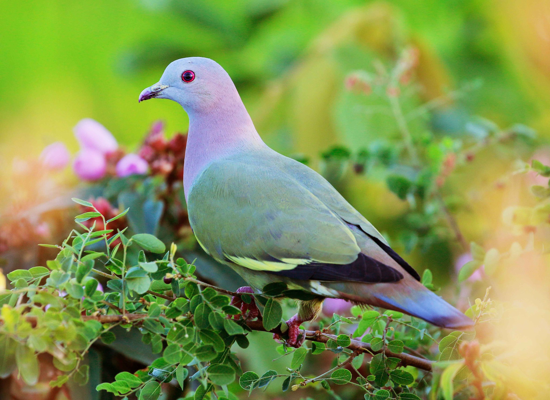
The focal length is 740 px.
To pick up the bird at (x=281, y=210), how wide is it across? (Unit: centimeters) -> 9
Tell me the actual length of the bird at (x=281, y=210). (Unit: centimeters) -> 28
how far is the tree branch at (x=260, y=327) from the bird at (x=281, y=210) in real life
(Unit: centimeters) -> 8
